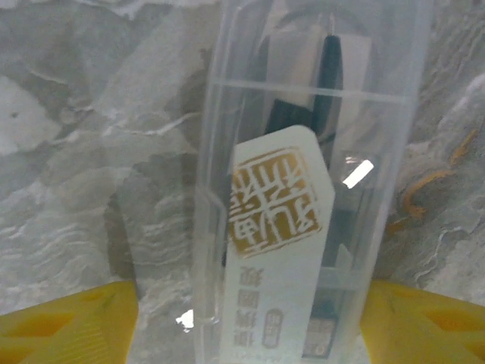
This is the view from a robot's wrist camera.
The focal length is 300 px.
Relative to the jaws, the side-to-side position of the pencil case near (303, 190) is 1.3 cm right.
